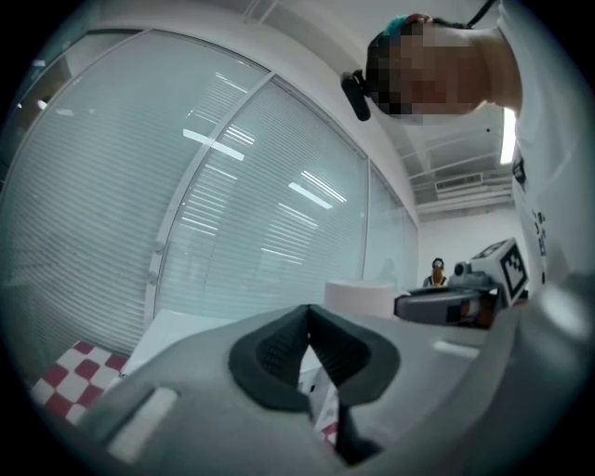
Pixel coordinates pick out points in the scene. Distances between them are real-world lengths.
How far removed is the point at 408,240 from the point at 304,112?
2.38 m

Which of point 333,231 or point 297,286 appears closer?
point 297,286

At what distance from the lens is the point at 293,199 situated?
0.68 meters

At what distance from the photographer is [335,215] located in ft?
2.89

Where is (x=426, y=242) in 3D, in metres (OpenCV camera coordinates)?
(2.934, 0.101, 2.584)

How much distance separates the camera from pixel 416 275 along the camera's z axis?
93.78 inches

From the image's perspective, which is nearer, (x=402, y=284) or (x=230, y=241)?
(x=230, y=241)

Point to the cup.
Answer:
[361, 296]

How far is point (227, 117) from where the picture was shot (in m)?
0.47

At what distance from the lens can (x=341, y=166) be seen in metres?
0.99

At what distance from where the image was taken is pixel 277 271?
1.945 feet

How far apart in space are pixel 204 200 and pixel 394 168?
2596 millimetres

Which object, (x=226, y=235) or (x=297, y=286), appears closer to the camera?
(x=226, y=235)

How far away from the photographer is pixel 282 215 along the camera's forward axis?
627 millimetres

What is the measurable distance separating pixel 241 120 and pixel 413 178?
3574 mm

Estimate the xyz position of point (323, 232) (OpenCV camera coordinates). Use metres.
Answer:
(0.138, -0.028, 0.795)

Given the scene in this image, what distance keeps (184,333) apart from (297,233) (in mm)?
578

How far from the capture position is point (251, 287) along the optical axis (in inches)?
19.98
